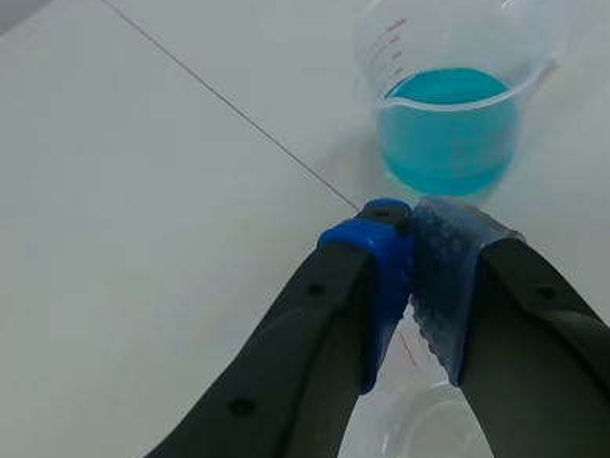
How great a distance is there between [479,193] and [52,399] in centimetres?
26.0

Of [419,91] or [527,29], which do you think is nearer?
[527,29]

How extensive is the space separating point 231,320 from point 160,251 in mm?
67

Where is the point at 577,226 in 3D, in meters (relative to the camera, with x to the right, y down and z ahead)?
(0.147, -0.001, 0.322)

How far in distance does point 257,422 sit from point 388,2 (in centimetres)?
29.5

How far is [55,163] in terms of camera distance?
0.432 metres

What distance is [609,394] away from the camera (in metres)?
0.067

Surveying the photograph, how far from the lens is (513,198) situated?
339 millimetres

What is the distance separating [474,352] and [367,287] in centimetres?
2.3

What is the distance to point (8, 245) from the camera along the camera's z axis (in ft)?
1.331

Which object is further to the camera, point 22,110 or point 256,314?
point 22,110

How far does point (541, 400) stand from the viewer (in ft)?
0.271

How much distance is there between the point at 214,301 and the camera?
35.3 cm

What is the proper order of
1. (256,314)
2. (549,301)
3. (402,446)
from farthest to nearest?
1. (256,314)
2. (402,446)
3. (549,301)

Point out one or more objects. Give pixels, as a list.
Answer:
- blue beaker [453, 116]

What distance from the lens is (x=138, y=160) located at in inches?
16.42

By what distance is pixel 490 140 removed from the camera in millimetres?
314

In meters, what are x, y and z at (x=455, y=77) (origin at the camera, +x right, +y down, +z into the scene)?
(0.090, -0.090, 0.358)
